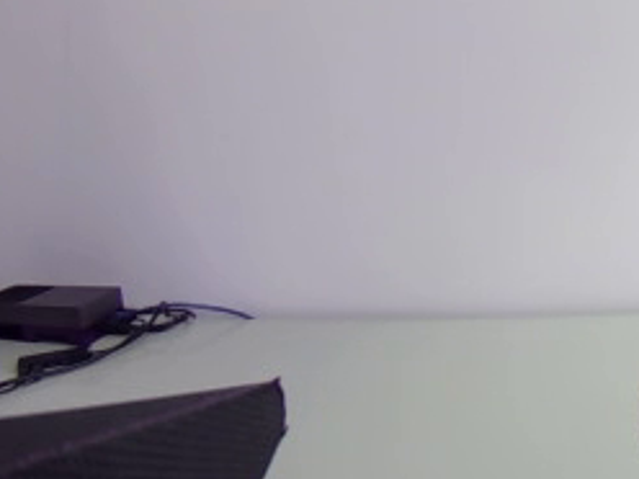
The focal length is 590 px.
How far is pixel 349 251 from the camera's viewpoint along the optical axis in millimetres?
809

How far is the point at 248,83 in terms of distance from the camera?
796mm

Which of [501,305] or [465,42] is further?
[501,305]

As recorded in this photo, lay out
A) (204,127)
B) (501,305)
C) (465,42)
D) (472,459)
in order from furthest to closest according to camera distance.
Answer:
(204,127) > (501,305) > (465,42) > (472,459)

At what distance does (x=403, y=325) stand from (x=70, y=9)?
0.719m

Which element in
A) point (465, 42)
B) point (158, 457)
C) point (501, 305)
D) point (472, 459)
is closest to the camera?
point (158, 457)

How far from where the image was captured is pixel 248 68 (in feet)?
2.598

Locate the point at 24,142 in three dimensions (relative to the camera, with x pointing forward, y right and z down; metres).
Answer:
(0.913, -0.519, -0.161)

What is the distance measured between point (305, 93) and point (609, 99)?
15.99 inches

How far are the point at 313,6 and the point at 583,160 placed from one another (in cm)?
41.9

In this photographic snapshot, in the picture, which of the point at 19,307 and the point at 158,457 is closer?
the point at 158,457

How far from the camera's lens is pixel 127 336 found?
0.787 metres

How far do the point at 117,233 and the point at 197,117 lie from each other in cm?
22.9

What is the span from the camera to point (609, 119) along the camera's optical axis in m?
0.684

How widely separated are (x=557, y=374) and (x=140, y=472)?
1.877 feet

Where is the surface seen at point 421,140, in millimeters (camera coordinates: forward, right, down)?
(754, 131, -130)

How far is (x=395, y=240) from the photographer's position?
790 millimetres

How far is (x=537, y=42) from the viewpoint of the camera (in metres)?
0.688

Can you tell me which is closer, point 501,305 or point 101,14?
point 501,305

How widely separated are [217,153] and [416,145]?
28.3 centimetres

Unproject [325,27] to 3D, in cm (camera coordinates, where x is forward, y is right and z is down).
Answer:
(75.3, 0.0, -28.3)

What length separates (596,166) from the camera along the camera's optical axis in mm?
701

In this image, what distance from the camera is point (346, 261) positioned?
2.667 feet
